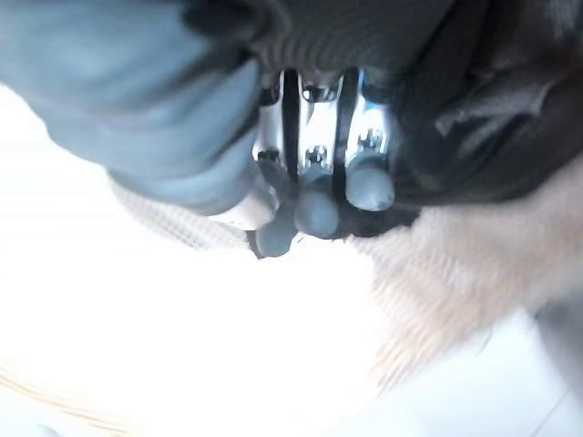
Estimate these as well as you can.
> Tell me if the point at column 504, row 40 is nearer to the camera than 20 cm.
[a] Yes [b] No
[a]
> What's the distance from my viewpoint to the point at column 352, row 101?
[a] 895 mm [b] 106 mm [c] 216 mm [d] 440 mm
[b]
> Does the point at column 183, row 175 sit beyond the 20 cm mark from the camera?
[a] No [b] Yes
[a]
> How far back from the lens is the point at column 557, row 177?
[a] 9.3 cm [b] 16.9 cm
[a]
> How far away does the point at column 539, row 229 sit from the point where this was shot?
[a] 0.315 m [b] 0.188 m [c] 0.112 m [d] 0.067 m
[b]
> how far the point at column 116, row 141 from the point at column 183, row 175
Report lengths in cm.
1.7 cm
